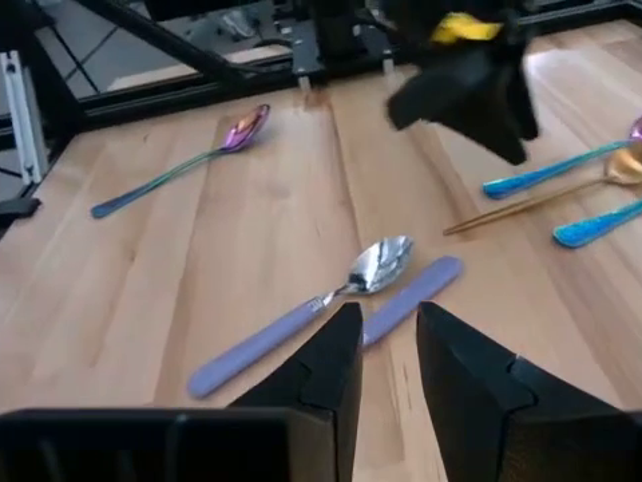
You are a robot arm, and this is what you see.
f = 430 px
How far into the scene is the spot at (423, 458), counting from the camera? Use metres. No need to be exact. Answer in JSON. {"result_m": 0.21}
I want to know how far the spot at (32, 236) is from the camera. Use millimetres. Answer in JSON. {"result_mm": 430}
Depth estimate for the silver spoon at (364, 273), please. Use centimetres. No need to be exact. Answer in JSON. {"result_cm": 29}
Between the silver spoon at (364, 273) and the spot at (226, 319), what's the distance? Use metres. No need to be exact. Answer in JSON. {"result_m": 0.10}
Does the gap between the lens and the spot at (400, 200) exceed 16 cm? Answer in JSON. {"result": true}
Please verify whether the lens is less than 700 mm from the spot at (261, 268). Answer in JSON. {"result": true}
